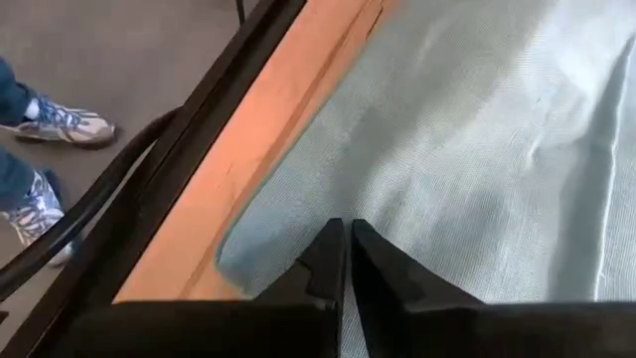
- What forward advance puts the fingertips level with the cloth at (464, 147)?
- 2.5 centimetres or so.
- am I lined up on the cloth at (464, 147) to within 3.2 centimetres
- No.
